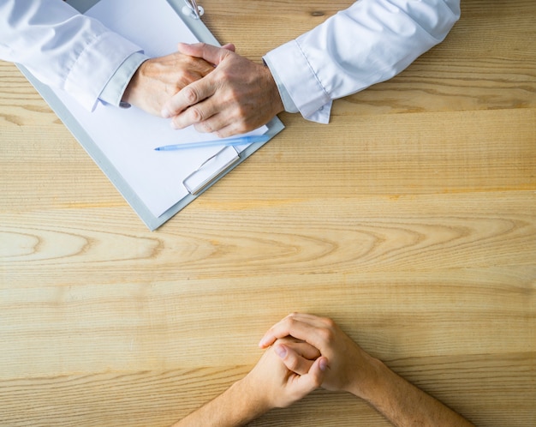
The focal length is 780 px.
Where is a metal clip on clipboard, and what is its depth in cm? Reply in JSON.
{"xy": [211, 170], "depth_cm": 98.5}
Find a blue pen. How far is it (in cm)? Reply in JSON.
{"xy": [217, 142], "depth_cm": 98.2}
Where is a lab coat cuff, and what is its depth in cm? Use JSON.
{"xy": [300, 81], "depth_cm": 95.3}
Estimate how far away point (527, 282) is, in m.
1.017
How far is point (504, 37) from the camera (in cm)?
101.2
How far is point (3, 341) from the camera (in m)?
0.993
